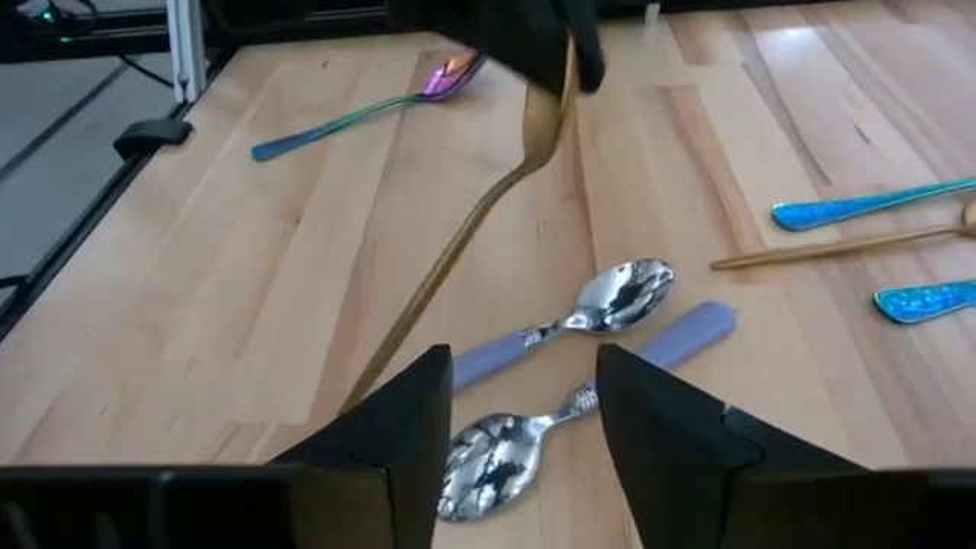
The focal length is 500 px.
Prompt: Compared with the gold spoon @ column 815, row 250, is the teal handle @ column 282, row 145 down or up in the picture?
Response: up

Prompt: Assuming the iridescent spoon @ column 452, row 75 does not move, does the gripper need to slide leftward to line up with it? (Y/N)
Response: Y

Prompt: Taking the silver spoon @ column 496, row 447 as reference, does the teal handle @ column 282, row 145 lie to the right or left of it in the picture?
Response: left

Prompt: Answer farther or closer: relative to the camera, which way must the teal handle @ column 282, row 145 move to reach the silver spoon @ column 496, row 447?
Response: closer

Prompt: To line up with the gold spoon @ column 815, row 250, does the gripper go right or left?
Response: right

